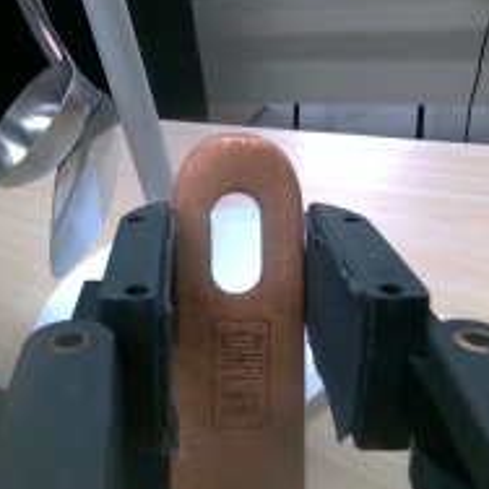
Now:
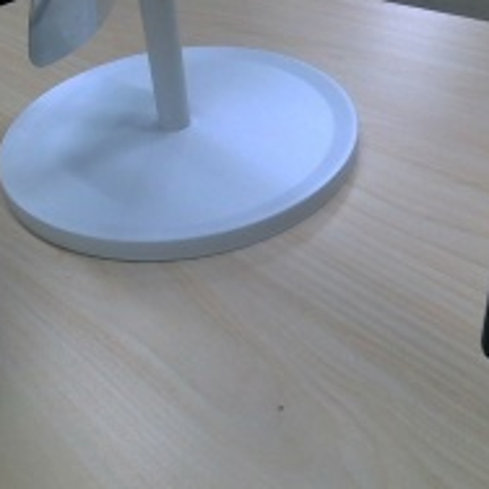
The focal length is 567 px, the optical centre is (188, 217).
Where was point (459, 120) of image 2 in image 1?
[455, 251]
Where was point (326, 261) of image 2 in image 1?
hidden
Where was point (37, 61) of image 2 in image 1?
[58, 275]
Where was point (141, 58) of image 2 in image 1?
hidden
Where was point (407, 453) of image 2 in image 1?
out of view
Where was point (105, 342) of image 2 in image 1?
out of view
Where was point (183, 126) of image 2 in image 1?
hidden
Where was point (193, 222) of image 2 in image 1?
hidden
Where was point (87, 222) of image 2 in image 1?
hidden
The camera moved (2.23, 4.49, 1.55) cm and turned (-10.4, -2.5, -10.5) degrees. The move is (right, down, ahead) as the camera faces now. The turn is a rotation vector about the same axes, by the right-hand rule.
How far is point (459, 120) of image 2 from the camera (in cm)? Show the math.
Match in image 1: (455, 251)
Lens distortion: small
Without the rotation = (455, 251) rotated by (10.4, 2.5, 10.5) degrees = (484, 199)
Shift in y = 199 - 120 = 79 px
Pixels from centre = 199 - 217 = -18 px
Depth = (focal length × move down - pixels from centre × move ahead) / shift = (567 × 4.49 - (-18) × 1.55) / 79 = (2545.83 - (-27.9)) / 79 = 2573.73 / 79 = 32.6 cm
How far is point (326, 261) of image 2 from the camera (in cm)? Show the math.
Match in image 1: hidden, so can't triangulate
Estimated depth ≈ 25.0 cm
